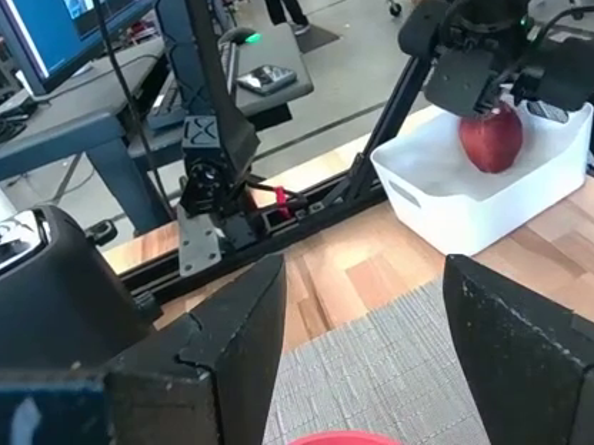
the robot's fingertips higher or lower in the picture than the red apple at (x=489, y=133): lower
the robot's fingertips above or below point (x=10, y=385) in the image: above
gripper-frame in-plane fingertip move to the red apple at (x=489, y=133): right 168 mm, then down 56 mm
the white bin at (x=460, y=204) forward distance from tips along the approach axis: 284 mm
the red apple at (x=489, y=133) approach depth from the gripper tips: 401 mm
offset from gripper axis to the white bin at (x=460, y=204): right 109 mm, then down 94 mm
